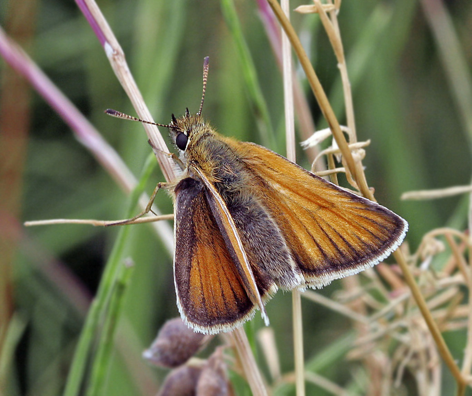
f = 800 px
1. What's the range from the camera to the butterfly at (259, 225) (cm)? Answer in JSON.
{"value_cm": 5.5}
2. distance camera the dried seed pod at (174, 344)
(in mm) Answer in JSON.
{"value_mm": 50}
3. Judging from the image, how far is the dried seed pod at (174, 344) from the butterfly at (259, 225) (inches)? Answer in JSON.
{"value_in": 0.4}
